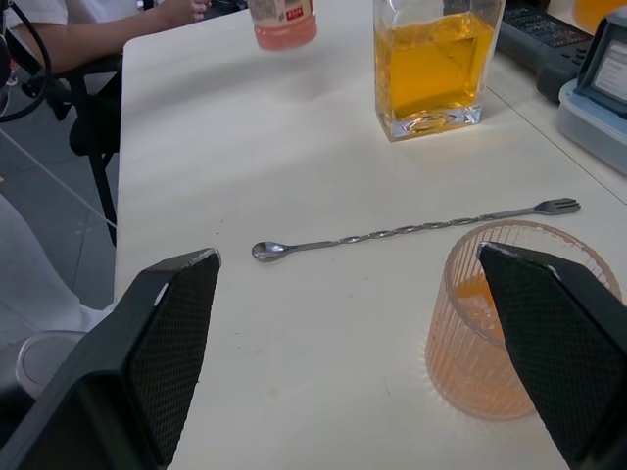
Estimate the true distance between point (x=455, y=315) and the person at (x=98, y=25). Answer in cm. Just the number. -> 96.9
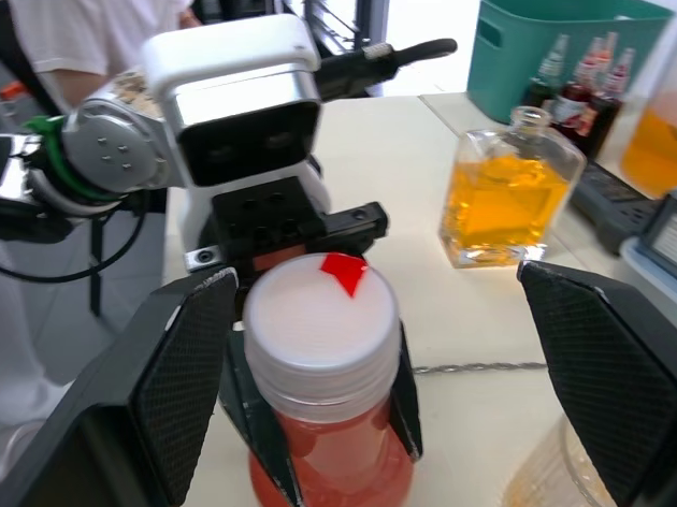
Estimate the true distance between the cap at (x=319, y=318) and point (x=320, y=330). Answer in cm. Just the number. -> 0.4
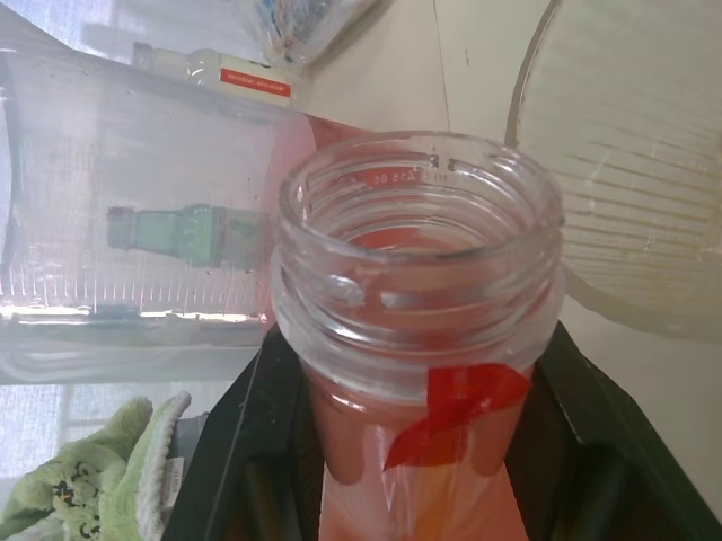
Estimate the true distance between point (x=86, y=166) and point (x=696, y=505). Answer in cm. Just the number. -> 23.4
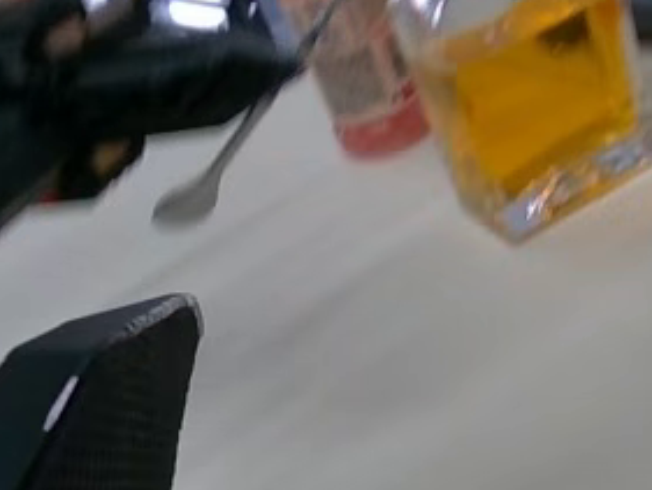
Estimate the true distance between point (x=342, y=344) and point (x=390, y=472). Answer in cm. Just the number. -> 8.6
